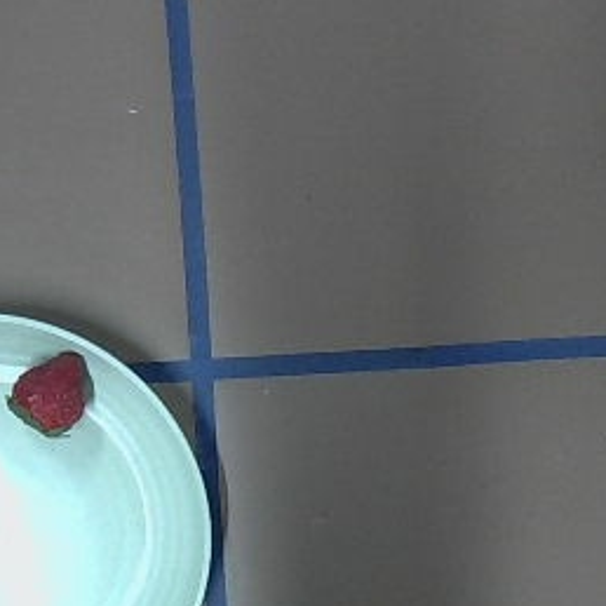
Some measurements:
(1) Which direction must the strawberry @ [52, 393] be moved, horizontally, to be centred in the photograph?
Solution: right
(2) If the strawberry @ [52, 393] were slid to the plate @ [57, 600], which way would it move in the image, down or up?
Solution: down
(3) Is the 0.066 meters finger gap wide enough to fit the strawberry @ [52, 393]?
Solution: yes
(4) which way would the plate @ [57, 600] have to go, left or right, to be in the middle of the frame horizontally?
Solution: right
